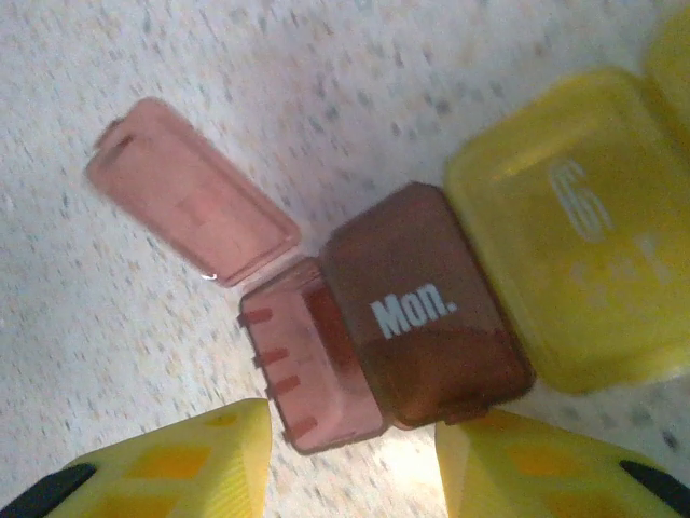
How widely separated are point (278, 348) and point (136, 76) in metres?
0.117

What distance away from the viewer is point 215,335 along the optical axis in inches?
5.39

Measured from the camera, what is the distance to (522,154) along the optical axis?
6.8 cm

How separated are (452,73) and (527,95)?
17 mm

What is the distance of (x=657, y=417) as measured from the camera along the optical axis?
75 mm

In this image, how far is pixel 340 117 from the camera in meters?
0.105

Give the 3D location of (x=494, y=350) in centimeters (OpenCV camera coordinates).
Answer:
(2.4, 1.4, 6.9)

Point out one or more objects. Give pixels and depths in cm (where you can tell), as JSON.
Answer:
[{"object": "pills", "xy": [419, 314], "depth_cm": 7.3}, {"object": "pink lid", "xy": [188, 194]}]

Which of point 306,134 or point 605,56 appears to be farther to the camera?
point 306,134

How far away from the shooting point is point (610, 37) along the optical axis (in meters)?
0.074

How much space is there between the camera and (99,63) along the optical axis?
0.160 meters

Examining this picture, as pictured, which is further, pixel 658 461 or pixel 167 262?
pixel 167 262

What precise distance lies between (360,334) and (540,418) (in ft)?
0.138

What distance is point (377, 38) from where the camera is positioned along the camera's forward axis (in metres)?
0.098

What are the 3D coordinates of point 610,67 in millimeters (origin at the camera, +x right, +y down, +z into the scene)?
(47, -35, 75)

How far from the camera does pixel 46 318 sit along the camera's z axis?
0.201 metres

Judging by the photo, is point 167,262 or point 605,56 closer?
point 605,56
